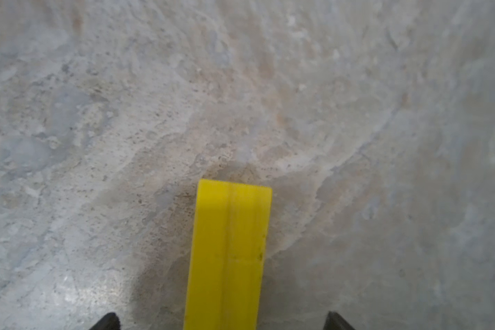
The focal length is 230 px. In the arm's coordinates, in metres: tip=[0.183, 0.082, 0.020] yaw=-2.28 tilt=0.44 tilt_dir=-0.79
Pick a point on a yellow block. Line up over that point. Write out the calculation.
Yellow block: pixel (232, 218)
Spot straight below the gripper: (219, 322)
Error right in the picture ≈ 0.004 m
Error up in the picture ≈ 0.042 m
Picture right, in the arm's axes = (cos(yaw), sin(yaw)) = (cos(-2.28), sin(-2.28)) = (-0.651, -0.759)
Picture up, in the arm's axes = (-sin(yaw), cos(yaw)) = (0.759, -0.651)
Move = error right · picture right + error up · picture up = 0.004 · (-0.651, -0.759) + 0.042 · (0.759, -0.651) = (0.029, -0.030) m
New position = tip + move = (0.183, 0.082) + (0.029, -0.030) = (0.212, 0.052) m
Length of the move = √(0.029² + (-0.030)²) = 0.042 m
Lined up to begin with (within 0.02 m)? 0.042 ≥ 0.02, so no
